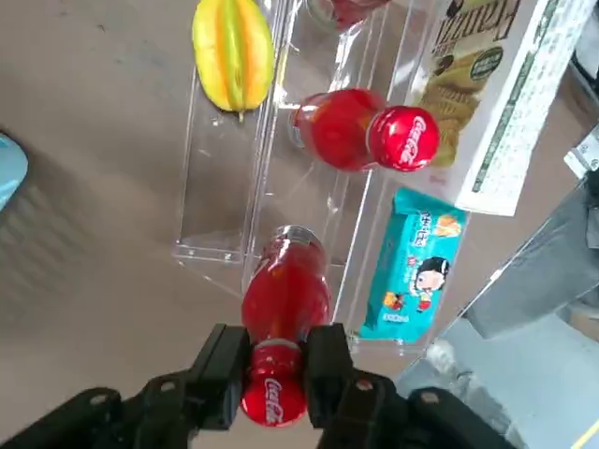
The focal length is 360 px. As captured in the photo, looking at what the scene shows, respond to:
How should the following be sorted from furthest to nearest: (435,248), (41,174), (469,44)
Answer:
(41,174)
(435,248)
(469,44)

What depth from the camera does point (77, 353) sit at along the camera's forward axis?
0.429m

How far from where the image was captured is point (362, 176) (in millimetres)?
429

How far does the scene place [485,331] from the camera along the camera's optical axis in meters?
0.989

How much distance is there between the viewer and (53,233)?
1.258ft

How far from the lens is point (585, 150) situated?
47.4 cm

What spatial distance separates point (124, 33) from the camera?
0.342 metres

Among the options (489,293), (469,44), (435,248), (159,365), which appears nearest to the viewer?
(469,44)

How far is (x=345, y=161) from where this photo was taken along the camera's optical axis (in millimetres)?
210

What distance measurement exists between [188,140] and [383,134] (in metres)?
0.280

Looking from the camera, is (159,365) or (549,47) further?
(159,365)

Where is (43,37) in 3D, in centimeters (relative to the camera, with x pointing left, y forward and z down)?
(23.9, 33.2, -17.6)

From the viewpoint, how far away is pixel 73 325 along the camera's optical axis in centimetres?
41.8

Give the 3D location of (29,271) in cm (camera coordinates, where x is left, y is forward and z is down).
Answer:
(29.7, 39.0, 4.7)

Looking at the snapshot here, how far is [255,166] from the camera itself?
403 mm

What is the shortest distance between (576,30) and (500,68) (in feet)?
0.102

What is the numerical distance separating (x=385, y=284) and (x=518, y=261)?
2.741ft

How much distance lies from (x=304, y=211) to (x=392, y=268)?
0.615ft

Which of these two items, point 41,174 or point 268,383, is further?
point 41,174

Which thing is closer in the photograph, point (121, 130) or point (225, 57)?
point (225, 57)

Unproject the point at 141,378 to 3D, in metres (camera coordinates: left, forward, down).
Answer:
(0.203, 0.455, 0.190)

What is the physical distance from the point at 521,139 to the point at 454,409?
136mm

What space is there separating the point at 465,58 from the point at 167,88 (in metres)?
0.284
